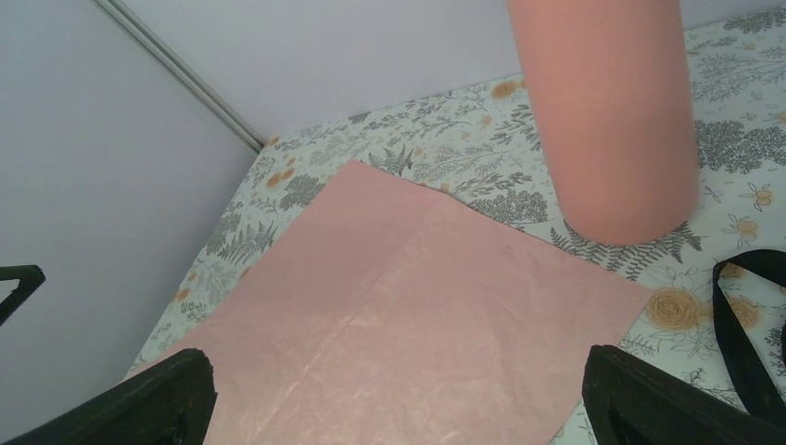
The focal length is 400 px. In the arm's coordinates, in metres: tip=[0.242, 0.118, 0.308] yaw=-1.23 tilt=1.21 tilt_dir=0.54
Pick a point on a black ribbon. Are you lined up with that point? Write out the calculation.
Black ribbon: at (762, 261)
Spot straight below the gripper: below the picture
Error right in the picture ≈ 0.171 m
Error up in the picture ≈ 0.152 m
Picture right, in the arm's axes = (cos(yaw), sin(yaw)) = (cos(-1.23), sin(-1.23)) = (0.334, -0.942)
Picture up, in the arm's axes = (-sin(yaw), cos(yaw)) = (0.942, 0.334)
Move = error right × picture right + error up × picture up = 0.171 × (0.334, -0.942) + 0.152 × (0.942, 0.334) = (0.200, -0.110) m
Goal = tip + move = (0.242, 0.118) + (0.200, -0.110) = (0.442, 0.008) m
Length of the move = √(0.200² + (-0.110)²) = 0.228 m
Lined up (within 0.02 m)? 0.228 ≥ 0.02, so no
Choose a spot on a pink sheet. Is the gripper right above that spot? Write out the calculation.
Pink sheet: at (405, 329)
Spot straight below the gripper: below the picture
Error right in the picture ≈ -0.158 m
Error up in the picture ≈ 0.177 m
Picture right, in the arm's axes = (cos(yaw), sin(yaw)) = (cos(-1.23), sin(-1.23)) = (0.334, -0.942)
Picture up, in the arm's axes = (-sin(yaw), cos(yaw)) = (0.942, 0.334)
Move = error right × picture right + error up × picture up = -0.158 × (0.334, -0.942) + 0.177 × (0.942, 0.334) = (0.114, 0.208) m
Goal = tip + move = (0.242, 0.118) + (0.114, 0.208) = (0.356, 0.326) m
Length of the move = √(0.114² + 0.208²) = 0.237 m
Lined up (within 0.02 m)? 0.237 ≥ 0.02, so no
